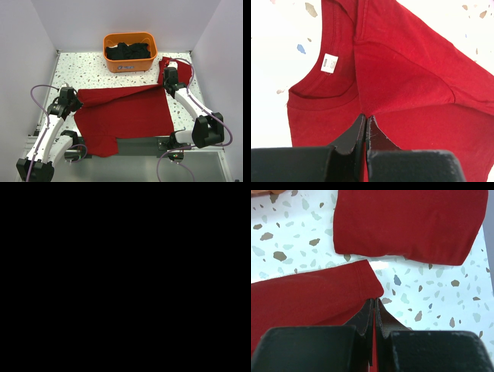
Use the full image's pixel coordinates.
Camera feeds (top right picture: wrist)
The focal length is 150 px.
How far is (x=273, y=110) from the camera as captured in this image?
0.708 feet

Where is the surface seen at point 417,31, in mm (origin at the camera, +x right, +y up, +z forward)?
(72, 104, 250)

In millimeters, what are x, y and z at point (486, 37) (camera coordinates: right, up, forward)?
(263, 130, 345)

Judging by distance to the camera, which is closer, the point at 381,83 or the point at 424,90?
the point at 381,83

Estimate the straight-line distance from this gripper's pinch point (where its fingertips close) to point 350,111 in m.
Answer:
0.116

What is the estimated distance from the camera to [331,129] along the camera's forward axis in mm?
254

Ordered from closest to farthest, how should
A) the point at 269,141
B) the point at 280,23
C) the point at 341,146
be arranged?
the point at 341,146, the point at 280,23, the point at 269,141

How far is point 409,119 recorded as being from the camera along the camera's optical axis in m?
0.309

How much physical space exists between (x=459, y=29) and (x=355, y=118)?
28.4 centimetres

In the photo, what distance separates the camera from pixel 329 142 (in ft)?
0.847

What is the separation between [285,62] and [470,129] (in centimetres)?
46.2

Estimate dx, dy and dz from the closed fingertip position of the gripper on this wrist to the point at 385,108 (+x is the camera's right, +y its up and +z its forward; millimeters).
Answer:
(25, -2, 92)

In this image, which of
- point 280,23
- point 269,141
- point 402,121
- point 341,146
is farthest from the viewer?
point 402,121

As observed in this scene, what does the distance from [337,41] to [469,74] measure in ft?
0.928

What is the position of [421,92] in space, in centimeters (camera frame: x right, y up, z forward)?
(8.4, 0.0, 26.7)

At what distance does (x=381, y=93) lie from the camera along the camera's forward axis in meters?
0.240

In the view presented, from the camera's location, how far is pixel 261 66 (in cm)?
19.8

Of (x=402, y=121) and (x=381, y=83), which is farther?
(x=402, y=121)

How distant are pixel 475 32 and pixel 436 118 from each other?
0.213 meters

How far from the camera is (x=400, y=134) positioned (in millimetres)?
307

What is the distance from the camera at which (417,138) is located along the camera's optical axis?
1.086 ft

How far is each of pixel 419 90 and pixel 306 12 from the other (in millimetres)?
214

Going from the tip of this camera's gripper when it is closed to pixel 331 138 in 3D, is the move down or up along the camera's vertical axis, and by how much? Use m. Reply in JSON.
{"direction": "down", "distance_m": 0.057}

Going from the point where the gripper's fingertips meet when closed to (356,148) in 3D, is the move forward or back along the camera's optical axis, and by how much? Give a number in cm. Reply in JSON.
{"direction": "back", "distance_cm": 7.8}

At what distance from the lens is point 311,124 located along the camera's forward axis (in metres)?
0.240

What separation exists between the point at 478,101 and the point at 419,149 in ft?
1.293

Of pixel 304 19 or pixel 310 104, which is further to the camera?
pixel 310 104
